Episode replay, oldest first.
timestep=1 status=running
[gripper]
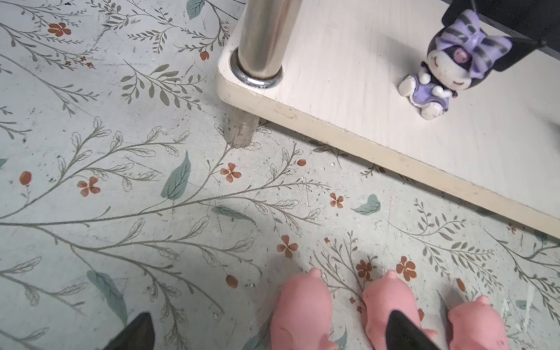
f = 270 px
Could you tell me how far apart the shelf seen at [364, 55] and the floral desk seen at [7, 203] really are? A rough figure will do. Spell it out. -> Nine inches
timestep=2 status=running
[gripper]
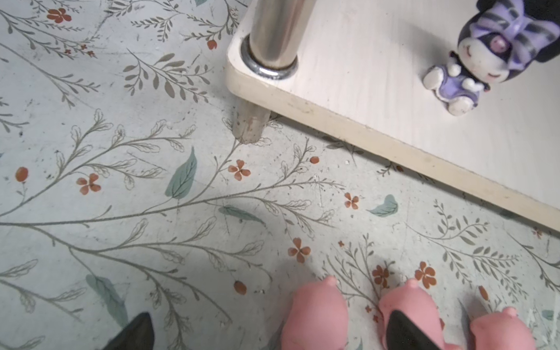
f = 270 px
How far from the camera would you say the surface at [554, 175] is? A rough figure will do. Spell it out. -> Seven inches
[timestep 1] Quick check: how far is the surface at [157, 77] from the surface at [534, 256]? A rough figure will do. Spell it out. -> Fourteen inches
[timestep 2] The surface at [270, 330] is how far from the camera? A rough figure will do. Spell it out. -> Six inches
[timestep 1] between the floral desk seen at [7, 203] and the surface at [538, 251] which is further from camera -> The surface at [538, 251]
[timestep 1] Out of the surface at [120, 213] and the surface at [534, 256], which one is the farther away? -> The surface at [534, 256]
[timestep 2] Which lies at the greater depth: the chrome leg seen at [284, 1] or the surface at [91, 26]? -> The surface at [91, 26]
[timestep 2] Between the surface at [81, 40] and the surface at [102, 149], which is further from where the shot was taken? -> The surface at [81, 40]
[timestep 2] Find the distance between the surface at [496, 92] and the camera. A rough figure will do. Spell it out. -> Eight inches
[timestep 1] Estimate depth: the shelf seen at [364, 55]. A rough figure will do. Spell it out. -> Eight inches
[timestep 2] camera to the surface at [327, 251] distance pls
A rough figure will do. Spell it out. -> Seven inches
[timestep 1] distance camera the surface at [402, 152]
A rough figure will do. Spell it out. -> Six inches
